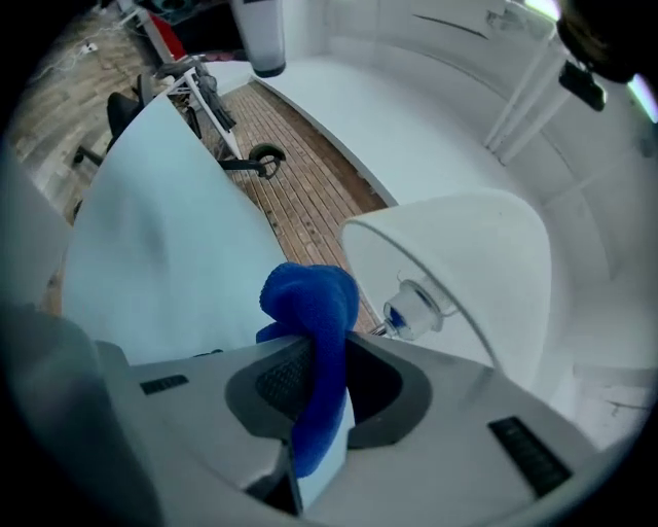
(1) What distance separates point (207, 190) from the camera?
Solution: 33.0cm
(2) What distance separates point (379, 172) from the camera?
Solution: 83.7cm
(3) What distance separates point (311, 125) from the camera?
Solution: 117.9cm
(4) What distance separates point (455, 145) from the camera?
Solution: 91.2cm
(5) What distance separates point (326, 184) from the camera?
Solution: 98.9cm
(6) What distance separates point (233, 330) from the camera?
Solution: 20.9cm
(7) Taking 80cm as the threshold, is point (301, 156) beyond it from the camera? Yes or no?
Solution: yes
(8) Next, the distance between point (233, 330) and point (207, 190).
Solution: 36.6cm
